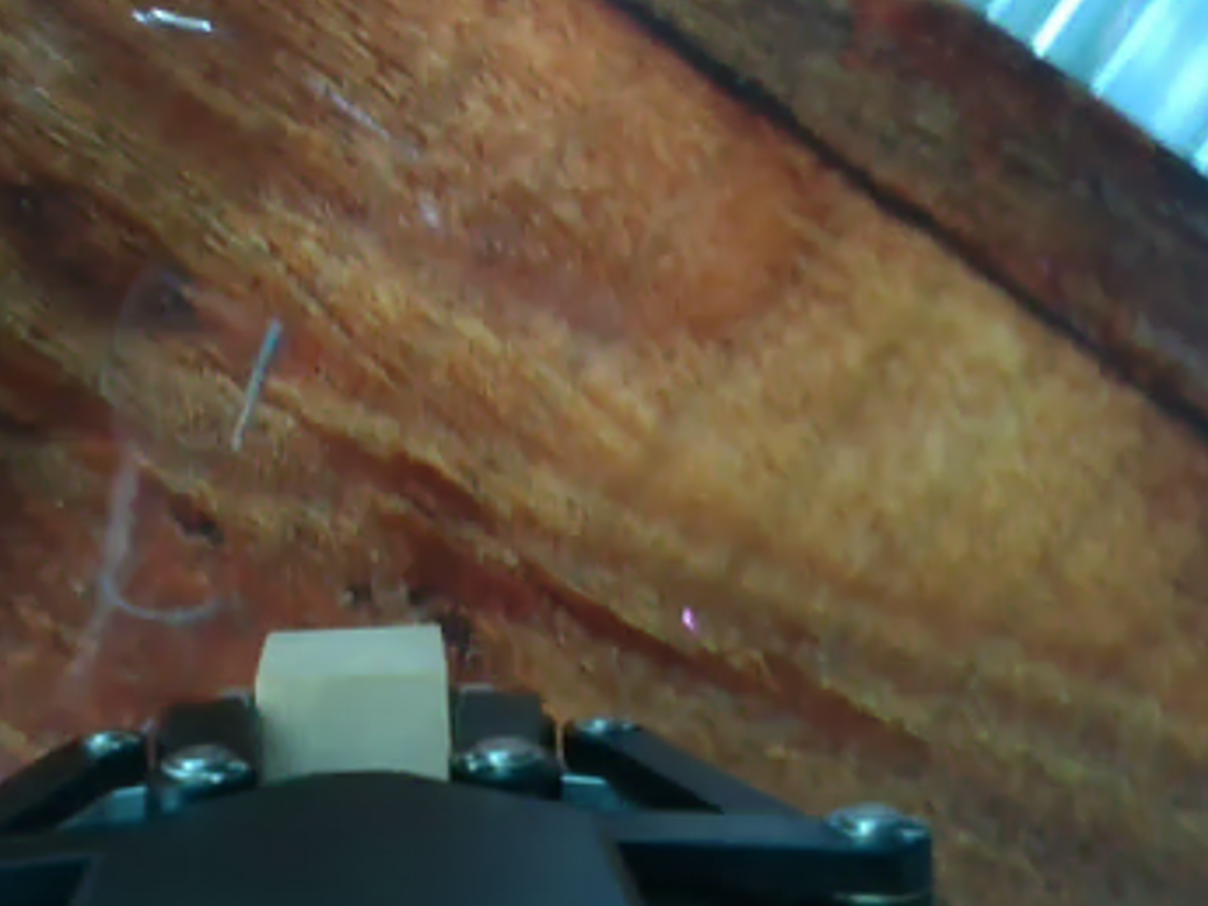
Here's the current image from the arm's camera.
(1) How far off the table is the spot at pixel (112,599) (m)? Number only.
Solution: 0.000
